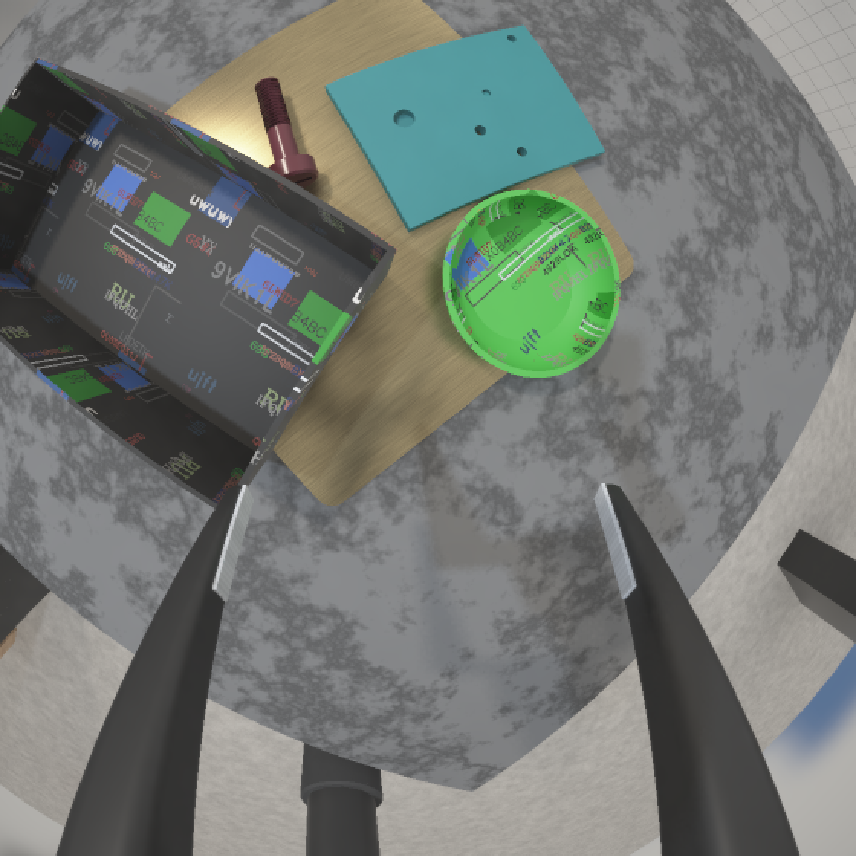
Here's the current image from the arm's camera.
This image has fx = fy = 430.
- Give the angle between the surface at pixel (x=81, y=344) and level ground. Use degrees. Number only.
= 90
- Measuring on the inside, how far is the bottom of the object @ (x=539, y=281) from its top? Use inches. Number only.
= 1
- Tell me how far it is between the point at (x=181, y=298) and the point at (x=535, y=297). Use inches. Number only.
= 9
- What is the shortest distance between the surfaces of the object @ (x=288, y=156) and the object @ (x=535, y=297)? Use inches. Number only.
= 3
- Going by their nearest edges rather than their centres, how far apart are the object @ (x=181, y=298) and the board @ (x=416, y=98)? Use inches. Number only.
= 1
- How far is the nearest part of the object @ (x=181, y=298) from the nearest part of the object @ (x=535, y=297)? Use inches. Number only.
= 1
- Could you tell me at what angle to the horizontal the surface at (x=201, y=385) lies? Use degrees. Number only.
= 0
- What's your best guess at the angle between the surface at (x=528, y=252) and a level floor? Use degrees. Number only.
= 0
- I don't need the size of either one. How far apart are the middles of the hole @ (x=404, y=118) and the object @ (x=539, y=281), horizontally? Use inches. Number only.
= 5
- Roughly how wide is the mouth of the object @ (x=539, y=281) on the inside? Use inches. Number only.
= 4
